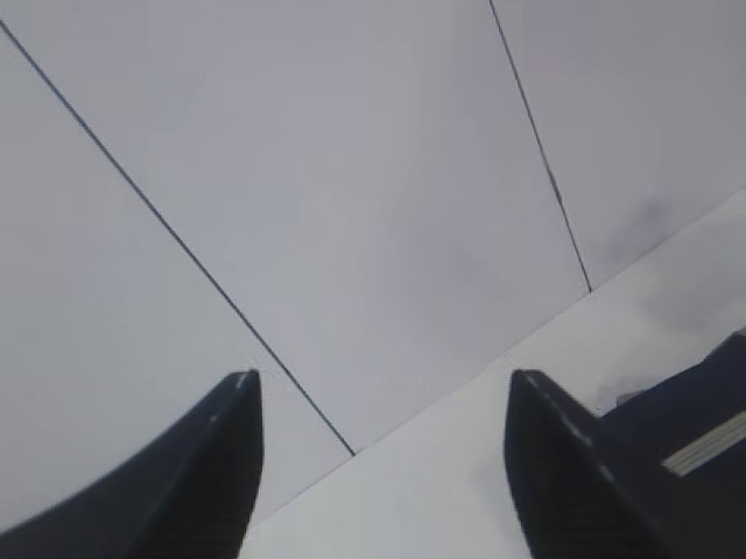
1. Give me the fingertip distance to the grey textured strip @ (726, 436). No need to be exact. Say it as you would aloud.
Thirty centimetres.
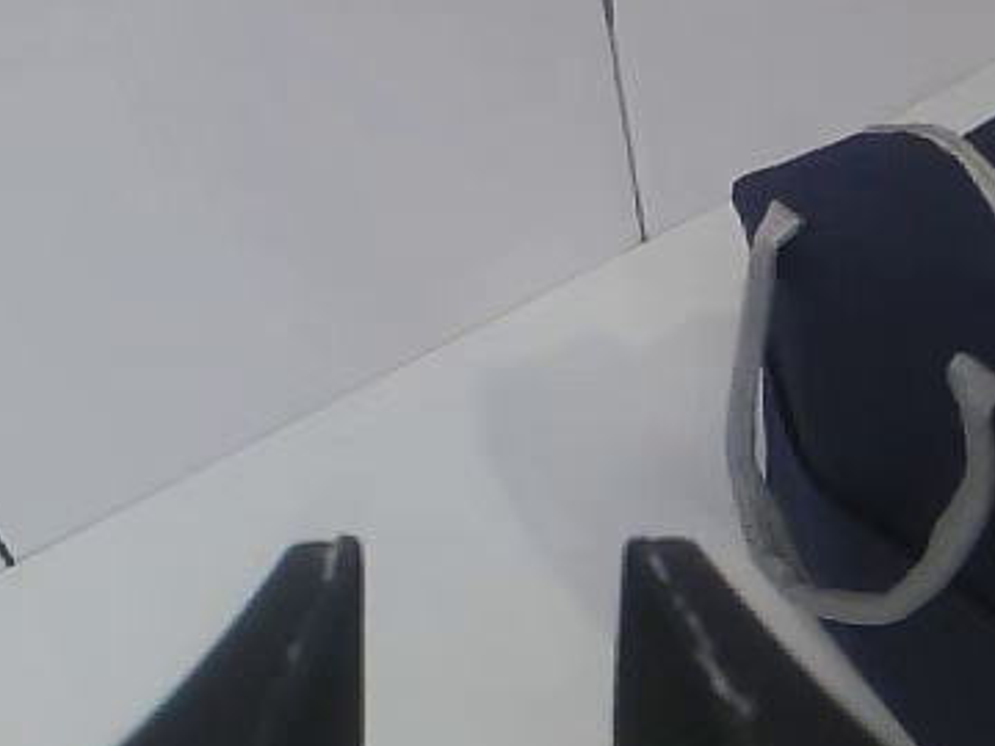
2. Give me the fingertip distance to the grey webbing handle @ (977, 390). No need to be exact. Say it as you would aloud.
Thirty centimetres.
